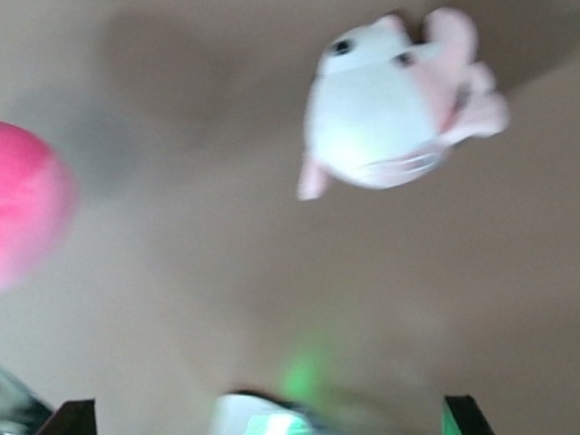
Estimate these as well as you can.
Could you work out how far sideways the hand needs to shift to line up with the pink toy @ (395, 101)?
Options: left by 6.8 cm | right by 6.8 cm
right by 6.8 cm
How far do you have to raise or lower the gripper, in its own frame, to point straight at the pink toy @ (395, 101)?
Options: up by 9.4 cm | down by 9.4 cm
up by 9.4 cm
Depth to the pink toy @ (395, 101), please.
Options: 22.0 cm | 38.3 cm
38.3 cm
